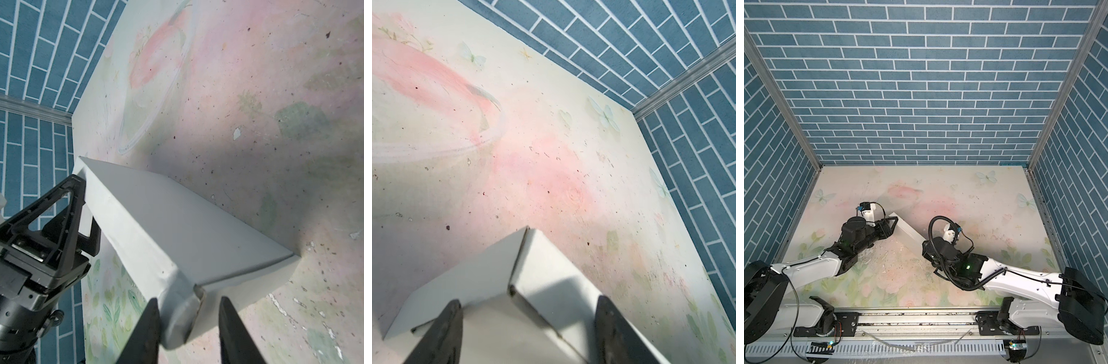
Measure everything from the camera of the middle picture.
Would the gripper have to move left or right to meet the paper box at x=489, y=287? left
